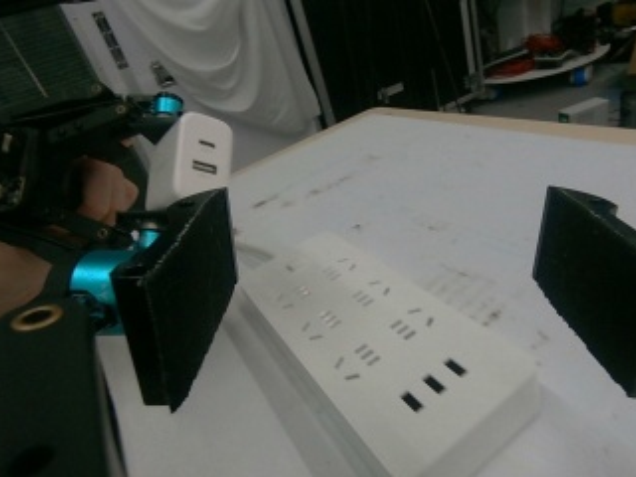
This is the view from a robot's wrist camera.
Range to the charger near (191, 156) (cm)?
22.0
How big is the depth gap between pixel (450, 136) and pixel (491, 326) (cm)?
29.1
What's the camera's distance to pixel (144, 338) (cm)?
7.5
What distance is the strip near (382, 352) from the camera at (cm)?
23.1
Which would the camera see as farther away: pixel (317, 112) or pixel (515, 82)?
pixel (515, 82)
Out of pixel (398, 352) and pixel (505, 110), which one is the farther away?
pixel (505, 110)
Give me the direct distance from the strip near (382, 352) to the charger near (191, 156). (in cm)
14.2
